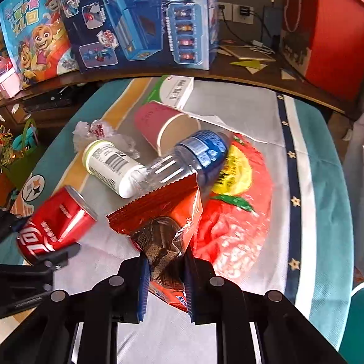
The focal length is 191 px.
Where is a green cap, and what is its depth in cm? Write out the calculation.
Location: (109, 166)
Endpoints: (104, 183), (125, 154)
Size in the image = sqrt((125 - 104)^2 + (183 - 154)^2) = 36 px
Physical size ≈ 4.6 cm
Distance = focal length * physical size / size in the image = 191 * 4.6 / 36 = 24.4 cm
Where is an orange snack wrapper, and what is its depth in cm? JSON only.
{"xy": [162, 224], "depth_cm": 10.0}
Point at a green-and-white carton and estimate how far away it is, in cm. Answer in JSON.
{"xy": [174, 90], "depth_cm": 33.1}
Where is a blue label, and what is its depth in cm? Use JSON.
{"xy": [208, 148], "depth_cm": 21.1}
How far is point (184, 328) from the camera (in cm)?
17.4
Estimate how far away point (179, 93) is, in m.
0.32
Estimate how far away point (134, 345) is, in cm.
16.7
